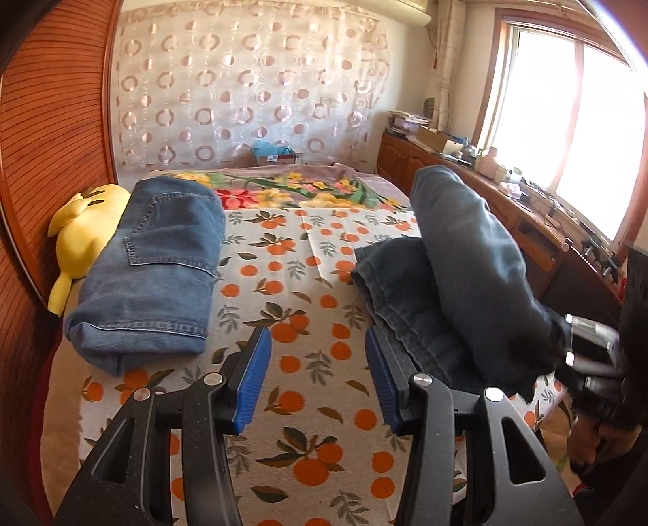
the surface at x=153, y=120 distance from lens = 132 cm
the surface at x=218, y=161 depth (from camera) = 175 cm
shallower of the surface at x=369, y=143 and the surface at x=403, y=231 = The surface at x=403, y=231
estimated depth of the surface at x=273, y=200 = 100 cm
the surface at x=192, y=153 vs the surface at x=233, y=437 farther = The surface at x=192, y=153
